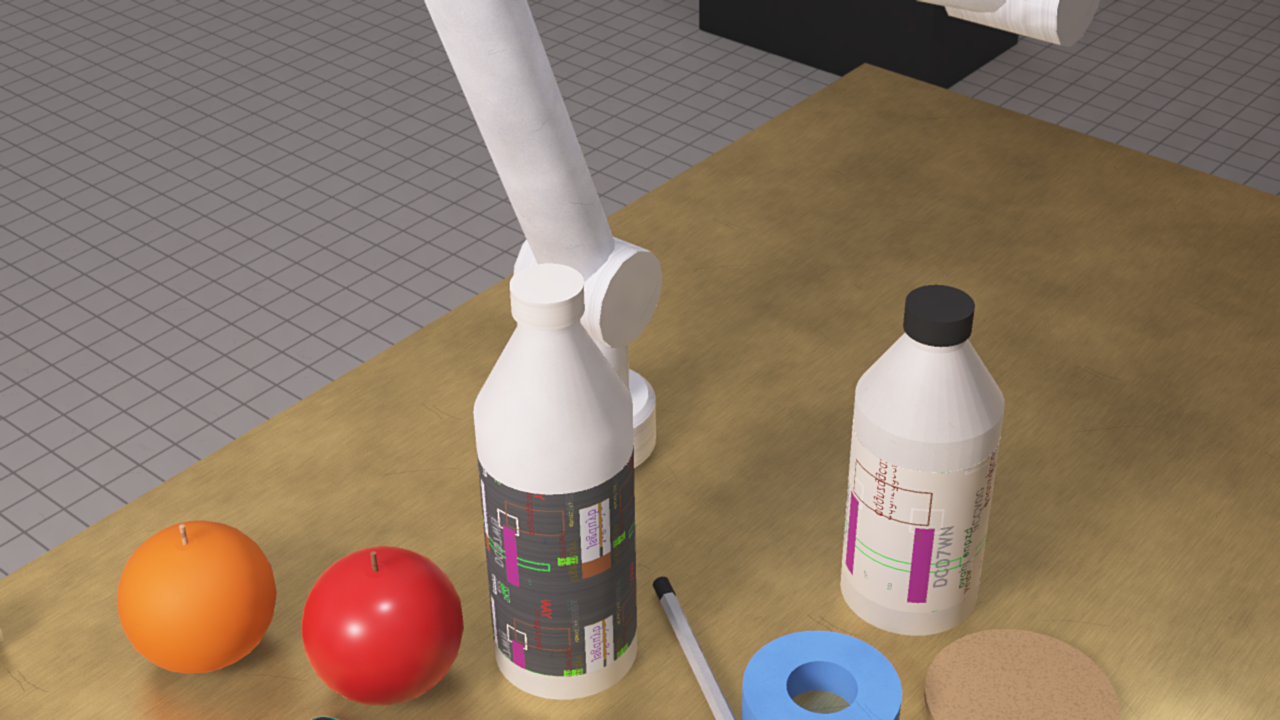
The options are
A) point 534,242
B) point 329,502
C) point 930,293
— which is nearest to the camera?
point 930,293

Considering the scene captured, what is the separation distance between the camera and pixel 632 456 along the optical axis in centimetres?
71.2

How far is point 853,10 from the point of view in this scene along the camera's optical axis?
2.686m

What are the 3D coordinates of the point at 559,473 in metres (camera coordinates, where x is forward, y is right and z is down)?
(0.682, -0.033, 0.047)

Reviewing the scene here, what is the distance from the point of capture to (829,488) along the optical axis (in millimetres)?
880

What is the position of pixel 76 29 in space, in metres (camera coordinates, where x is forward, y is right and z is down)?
(2.967, -1.013, -0.594)

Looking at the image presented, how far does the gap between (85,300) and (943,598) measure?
1720 mm

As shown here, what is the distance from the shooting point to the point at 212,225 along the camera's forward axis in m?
2.394

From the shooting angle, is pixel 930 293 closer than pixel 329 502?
Yes

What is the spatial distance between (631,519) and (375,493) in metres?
0.206

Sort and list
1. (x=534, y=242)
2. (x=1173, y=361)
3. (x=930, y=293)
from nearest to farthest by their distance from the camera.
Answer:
(x=930, y=293) < (x=534, y=242) < (x=1173, y=361)

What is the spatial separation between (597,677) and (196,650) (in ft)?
0.594

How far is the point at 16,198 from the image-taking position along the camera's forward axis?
2.466m

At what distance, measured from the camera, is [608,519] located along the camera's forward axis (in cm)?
70.8

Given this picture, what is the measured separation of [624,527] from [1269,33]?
8.272 feet

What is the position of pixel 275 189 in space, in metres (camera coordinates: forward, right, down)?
(2.478, -0.548, -0.256)

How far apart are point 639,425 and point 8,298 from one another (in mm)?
1615

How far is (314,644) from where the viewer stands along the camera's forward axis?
0.728m

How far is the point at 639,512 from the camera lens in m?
0.866

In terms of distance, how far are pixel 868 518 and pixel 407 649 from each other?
0.717ft

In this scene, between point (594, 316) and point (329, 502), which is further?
point (329, 502)

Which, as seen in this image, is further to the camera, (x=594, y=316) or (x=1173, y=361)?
(x=1173, y=361)

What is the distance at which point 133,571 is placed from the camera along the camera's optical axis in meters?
0.748
